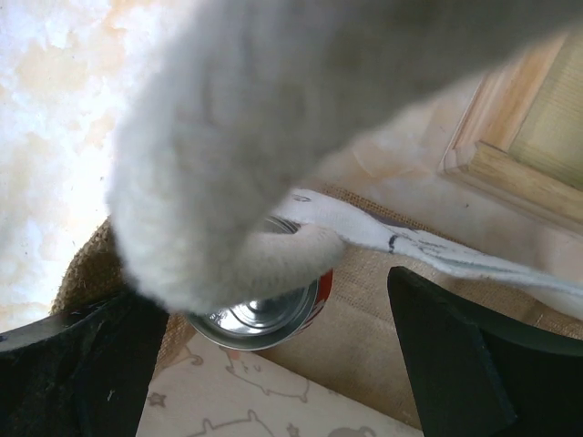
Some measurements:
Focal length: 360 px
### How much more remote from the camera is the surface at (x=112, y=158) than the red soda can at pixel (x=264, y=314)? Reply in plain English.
The depth gap between the red soda can at pixel (x=264, y=314) and the farther surface at (x=112, y=158) is 11.5 cm.

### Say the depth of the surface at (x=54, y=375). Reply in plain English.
Relative to the camera, the surface at (x=54, y=375) sits at a depth of 7.1 cm.

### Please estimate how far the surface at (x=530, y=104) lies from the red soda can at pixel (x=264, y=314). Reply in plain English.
A straight line from the surface at (x=530, y=104) to the red soda can at pixel (x=264, y=314) would be 16.6 cm long.

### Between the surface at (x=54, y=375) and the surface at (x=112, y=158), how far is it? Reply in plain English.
Going straight from the surface at (x=112, y=158) to the surface at (x=54, y=375) covers 20.6 cm.

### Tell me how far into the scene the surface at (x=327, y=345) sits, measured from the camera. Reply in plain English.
The range from the camera to the surface at (x=327, y=345) is 24.6 cm.

